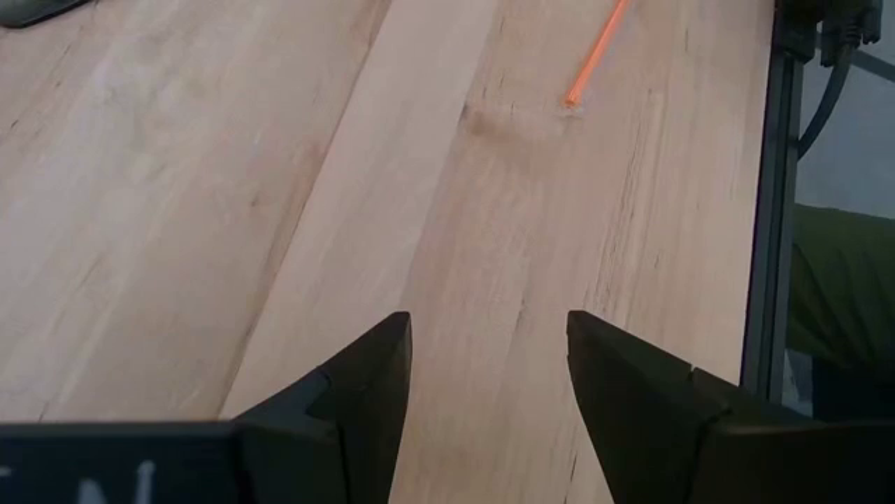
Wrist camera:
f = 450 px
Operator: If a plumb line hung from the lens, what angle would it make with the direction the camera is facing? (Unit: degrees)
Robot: 18
